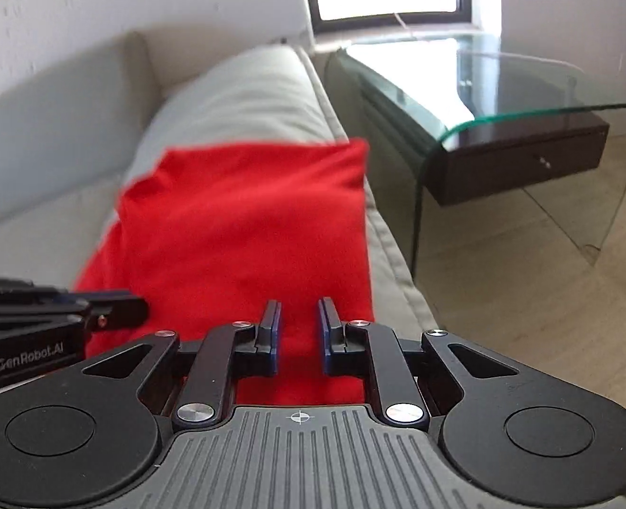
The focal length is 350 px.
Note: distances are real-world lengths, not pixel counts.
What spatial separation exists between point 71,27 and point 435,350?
84.6cm

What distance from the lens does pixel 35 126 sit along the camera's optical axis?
1.655 feet

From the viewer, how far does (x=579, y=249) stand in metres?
0.72

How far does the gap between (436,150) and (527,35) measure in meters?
0.68

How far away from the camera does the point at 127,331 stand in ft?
0.58

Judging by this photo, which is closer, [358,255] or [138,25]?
[358,255]

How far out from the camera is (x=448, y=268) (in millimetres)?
759

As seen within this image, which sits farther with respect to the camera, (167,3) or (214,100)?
(167,3)

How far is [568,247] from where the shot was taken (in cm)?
73.2

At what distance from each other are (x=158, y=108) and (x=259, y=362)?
26.55 inches

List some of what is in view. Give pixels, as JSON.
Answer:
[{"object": "glass side table", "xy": [533, 120]}]

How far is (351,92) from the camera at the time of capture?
694 millimetres

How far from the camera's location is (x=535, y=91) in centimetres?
46.6

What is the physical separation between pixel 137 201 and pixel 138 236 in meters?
0.04

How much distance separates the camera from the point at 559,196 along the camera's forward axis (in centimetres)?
78.9

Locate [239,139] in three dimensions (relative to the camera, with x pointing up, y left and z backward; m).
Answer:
(0.116, 0.075, -0.344)

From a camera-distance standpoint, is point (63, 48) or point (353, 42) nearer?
point (63, 48)

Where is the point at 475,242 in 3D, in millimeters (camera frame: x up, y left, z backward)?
(25, -391, -793)
